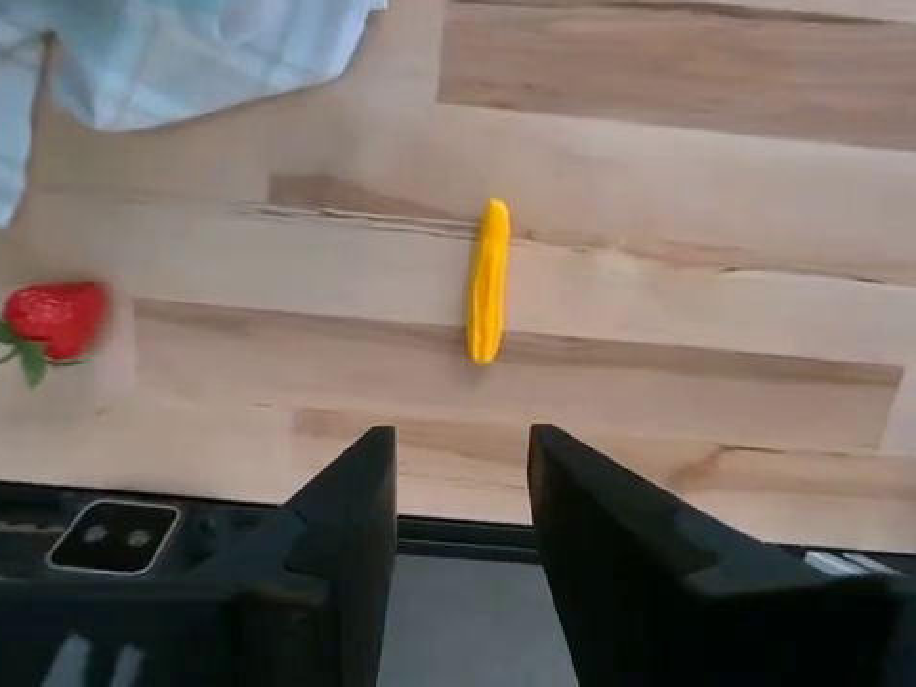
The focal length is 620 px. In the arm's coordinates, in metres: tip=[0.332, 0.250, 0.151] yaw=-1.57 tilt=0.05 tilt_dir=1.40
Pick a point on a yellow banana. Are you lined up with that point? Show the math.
Yellow banana: at (485, 298)
Spot straight below the gripper: (458, 259)
Error right in the picture: about 0.011 m
Error up in the picture: about -0.013 m
Picture right, in the arm's axes = (cos(yaw), sin(yaw)) = (cos(-1.57), sin(-1.57)) = (0.001, -1.000)
Picture up, in the arm's axes = (-sin(yaw), cos(yaw)) = (1.000, 0.001)
Move = error right * picture right + error up * picture up = 0.011 * (0.001, -1.000) + (-0.013) * (1.000, 0.001) = (-0.013, -0.011) m
Target = tip + move = (0.332, 0.250) + (-0.013, -0.011) = (0.319, 0.239) m
Length of the move = sqrt((-0.013)^2 + (-0.011)^2) = 0.017 m
Lined up (within 0.02 m)? 0.017 < 0.02, so yes
